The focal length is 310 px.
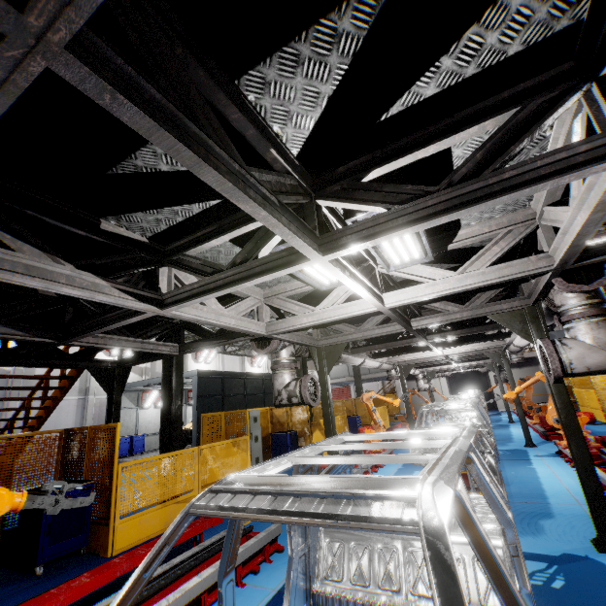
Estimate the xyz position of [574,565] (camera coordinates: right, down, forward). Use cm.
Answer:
(338, 327, 386)

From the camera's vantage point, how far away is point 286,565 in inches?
180

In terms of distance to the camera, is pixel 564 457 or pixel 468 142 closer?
pixel 468 142

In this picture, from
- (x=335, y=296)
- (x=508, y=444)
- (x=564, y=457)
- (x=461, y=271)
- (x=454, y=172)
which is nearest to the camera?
(x=454, y=172)

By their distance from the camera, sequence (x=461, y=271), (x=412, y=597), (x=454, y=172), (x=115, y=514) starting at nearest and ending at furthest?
1. (x=454, y=172)
2. (x=412, y=597)
3. (x=461, y=271)
4. (x=115, y=514)

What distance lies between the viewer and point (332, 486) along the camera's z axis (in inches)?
66.4

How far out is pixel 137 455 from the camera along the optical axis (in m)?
19.1

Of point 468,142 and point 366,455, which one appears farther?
point 468,142

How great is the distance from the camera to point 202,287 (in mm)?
3280

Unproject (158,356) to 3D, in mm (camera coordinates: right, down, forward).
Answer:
(-2944, 1093, 6319)

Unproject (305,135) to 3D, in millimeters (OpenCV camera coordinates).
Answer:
(17, -1287, 2390)

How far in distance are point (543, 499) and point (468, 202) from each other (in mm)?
6963

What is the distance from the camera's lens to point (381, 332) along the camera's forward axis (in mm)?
6296

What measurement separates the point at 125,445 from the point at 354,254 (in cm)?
2074

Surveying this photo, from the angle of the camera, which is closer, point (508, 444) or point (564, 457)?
point (564, 457)

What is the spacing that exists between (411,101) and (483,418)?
8470mm

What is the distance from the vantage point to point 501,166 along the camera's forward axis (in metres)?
2.13

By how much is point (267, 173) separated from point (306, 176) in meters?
0.75

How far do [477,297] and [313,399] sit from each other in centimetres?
347

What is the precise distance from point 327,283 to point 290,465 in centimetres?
256

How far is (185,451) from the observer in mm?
7307

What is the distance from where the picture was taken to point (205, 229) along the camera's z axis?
3.40 metres

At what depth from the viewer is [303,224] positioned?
240 cm
